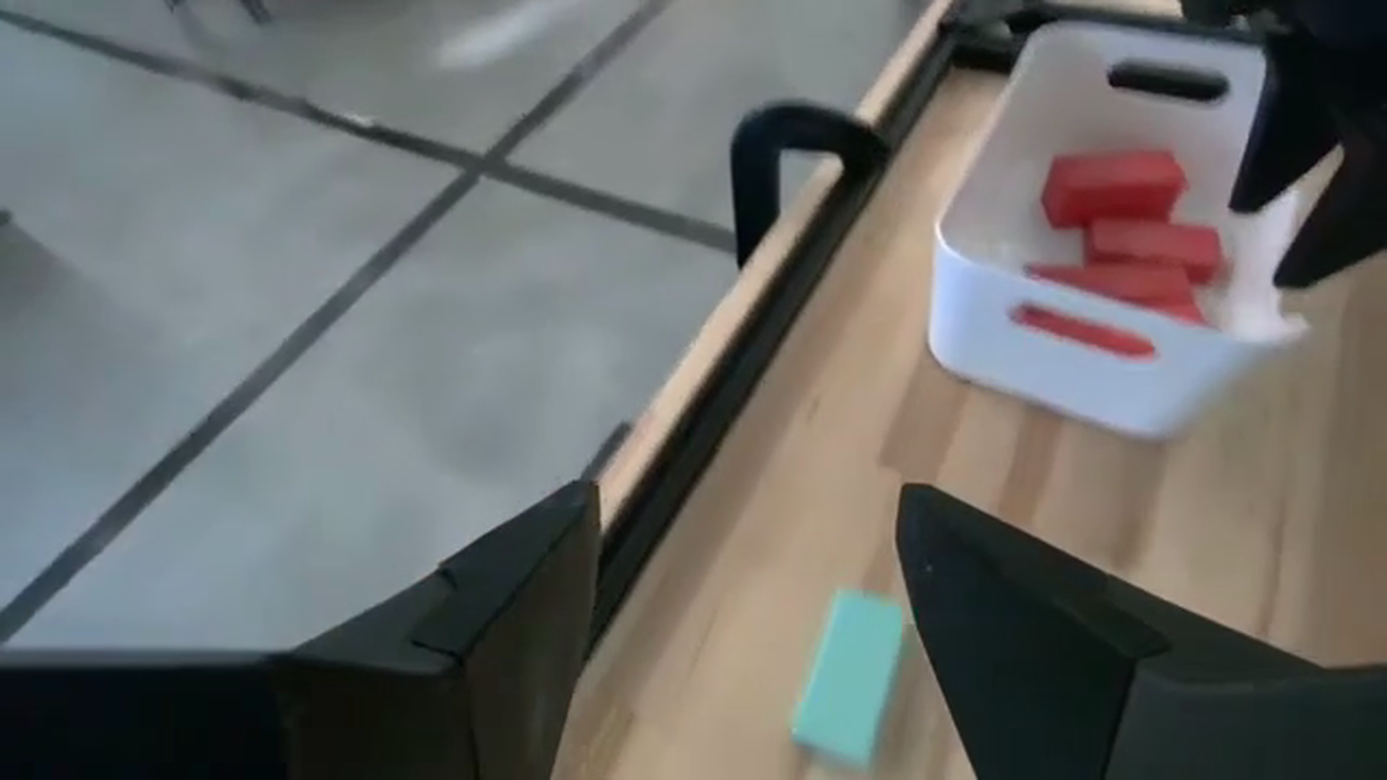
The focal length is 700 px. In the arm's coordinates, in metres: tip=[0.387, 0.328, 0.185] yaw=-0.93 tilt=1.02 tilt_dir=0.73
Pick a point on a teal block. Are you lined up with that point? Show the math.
Teal block: pixel (846, 700)
Going straight down, the gripper lands at: (802, 765)
Gap right in the image ≈ 0.017 m
Gap up in the image ≈ 0.018 m
Image right, in the arm's axes = (cos(yaw), sin(yaw)) = (cos(-0.93), sin(-0.93)) = (0.598, -0.802)
Image up, in the arm's axes = (-sin(yaw), cos(yaw)) = (0.802, 0.598)
Move = gap right × image right + gap up × image up = 0.017 × (0.598, -0.802) + 0.018 × (0.802, 0.598) = (0.025, -0.003) m
New position = tip + move = (0.387, 0.328) + (0.025, -0.003) = (0.412, 0.325) m
Distance to move = √(0.025² + (-0.003)²) = 0.025 m
Lined up (within 0.02 m)? 0.025 ≥ 0.02, so no
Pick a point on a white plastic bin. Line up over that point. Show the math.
White plastic bin: pixel (1067, 115)
Going straight down, the gripper lands at: (802, 765)
Gap right in the image ≈ 0.179 m
Gap up in the image ≈ 0.318 m
Image right, in the arm's axes = (cos(yaw), sin(yaw)) = (cos(-0.93), sin(-0.93)) = (0.598, -0.802)
Image up, in the arm's axes = (-sin(yaw), cos(yaw)) = (0.802, 0.598)
Move = gap right × image right + gap up × image up = 0.179 × (0.598, -0.802) + 0.318 × (0.802, 0.598) = (0.362, 0.047) m
New position = tip + move = (0.387, 0.328) + (0.362, 0.047) = (0.749, 0.375) m
Distance to move = √(0.362² + 0.047²) = 0.365 m
Already lined up (within 0.02 m)? 0.365 ≥ 0.02, so no
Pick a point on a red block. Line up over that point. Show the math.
Red block: pixel (1115, 185)
Going straight down, the gripper lands at: (802, 765)
Gap right in the image ≈ 0.190 m
Gap up in the image ≈ 0.267 m
Image right, in the arm's axes = (cos(yaw), sin(yaw)) = (cos(-0.93), sin(-0.93)) = (0.598, -0.802)
Image up, in the arm's axes = (-sin(yaw), cos(yaw)) = (0.802, 0.598)
Move = gap right × image right + gap up × image up = 0.190 × (0.598, -0.802) + 0.267 × (0.802, 0.598) = (0.328, 0.007) m
New position = tip + move = (0.387, 0.328) + (0.328, 0.007) = (0.715, 0.335) m
Distance to move = √(0.328² + 0.007²) = 0.328 m
Already lined up (within 0.02 m)? 0.328 ≥ 0.02, so no
